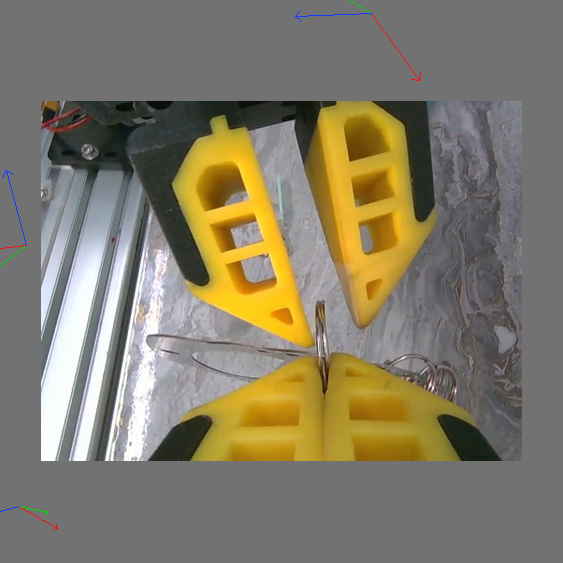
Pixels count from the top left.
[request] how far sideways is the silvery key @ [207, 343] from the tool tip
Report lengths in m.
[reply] 0.084 metres left
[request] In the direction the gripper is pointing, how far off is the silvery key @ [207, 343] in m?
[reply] Roughly 0.141 metres
